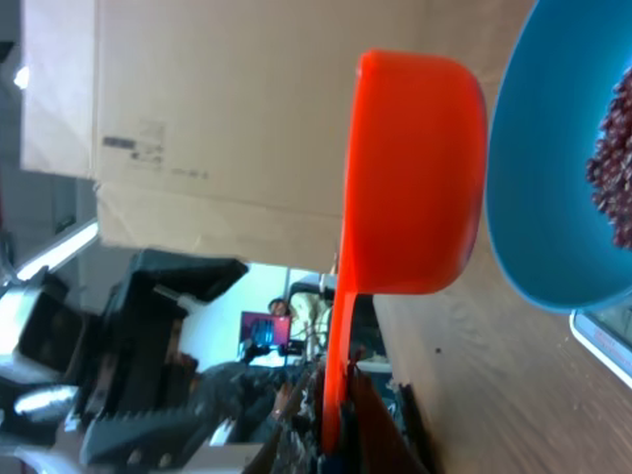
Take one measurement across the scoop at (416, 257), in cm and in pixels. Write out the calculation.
True size ≈ 2.9 cm
Edges: (340, 250), (465, 263)
Size in the image = √((465 − 340)² + (263 − 250)²) = 126 px
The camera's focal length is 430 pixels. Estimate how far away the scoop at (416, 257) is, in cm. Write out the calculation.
Depth = focal length × true size / size in the image = 430 × 2.9 / 126 = 9.9 cm
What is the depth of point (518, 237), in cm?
24.4
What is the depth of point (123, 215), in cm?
103.9
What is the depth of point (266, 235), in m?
1.077
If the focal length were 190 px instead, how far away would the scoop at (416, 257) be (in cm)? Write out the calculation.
Depth = focal length × true size / size in the image = 190 × 2.9 / 126 = 4.4 cm
